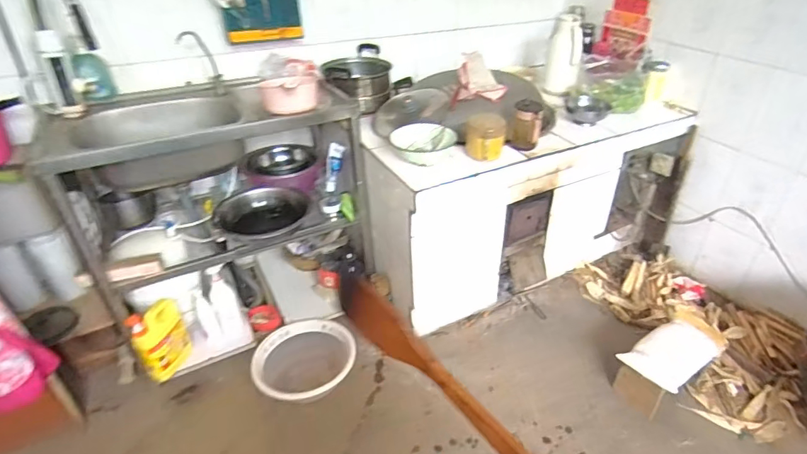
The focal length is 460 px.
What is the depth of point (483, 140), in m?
1.299
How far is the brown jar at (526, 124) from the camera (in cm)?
141.4
